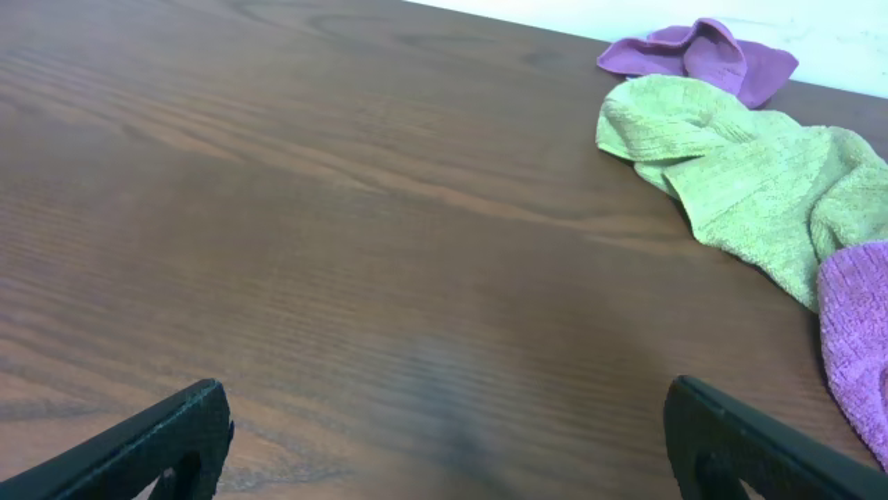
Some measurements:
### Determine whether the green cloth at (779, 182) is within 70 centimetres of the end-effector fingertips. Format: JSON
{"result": true}

